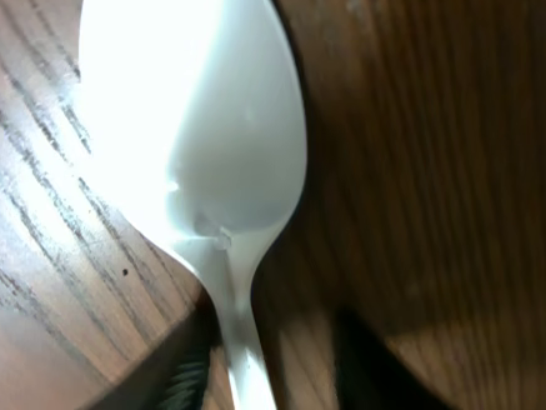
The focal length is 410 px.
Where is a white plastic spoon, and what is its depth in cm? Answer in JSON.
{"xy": [193, 99], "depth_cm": 7.0}
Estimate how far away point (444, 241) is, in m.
0.09
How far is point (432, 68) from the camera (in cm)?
7.0
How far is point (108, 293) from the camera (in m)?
0.09
